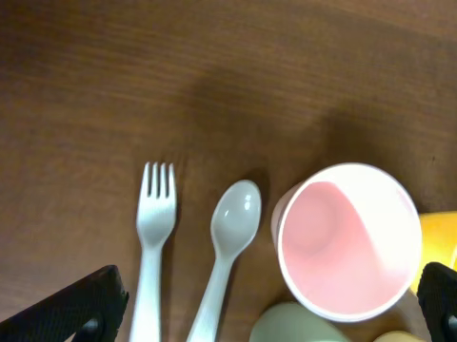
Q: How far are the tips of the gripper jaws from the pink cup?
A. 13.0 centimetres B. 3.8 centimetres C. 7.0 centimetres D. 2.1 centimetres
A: A
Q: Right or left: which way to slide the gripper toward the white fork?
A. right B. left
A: B
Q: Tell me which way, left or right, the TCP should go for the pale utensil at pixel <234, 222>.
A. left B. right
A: A
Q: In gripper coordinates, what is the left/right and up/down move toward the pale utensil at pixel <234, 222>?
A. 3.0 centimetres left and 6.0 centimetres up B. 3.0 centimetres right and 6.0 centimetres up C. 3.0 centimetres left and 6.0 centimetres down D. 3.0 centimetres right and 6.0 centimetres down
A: C
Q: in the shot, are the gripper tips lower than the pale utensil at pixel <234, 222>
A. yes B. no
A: A
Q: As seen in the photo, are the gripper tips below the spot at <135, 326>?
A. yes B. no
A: B
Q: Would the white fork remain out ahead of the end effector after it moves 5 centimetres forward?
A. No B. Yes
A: B
